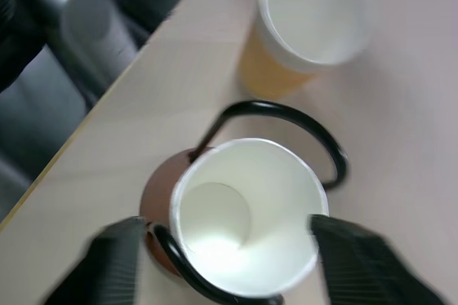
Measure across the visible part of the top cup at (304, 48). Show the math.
Actual size ≈ 7.6 cm
Endpoints: (244, 48), (362, 48)
Size in the image = 362 − 244 = 118 px
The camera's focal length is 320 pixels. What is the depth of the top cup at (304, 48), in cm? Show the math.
Depth = focal length × actual size / size in the image = 320 × 7.6 / 118 = 20.6 cm
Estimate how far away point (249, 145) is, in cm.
16.9
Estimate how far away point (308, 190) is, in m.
0.168
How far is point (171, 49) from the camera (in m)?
0.269
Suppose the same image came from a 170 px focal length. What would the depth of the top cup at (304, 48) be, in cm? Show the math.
Depth = focal length × actual size / size in the image = 170 × 7.6 / 118 = 10.9 cm
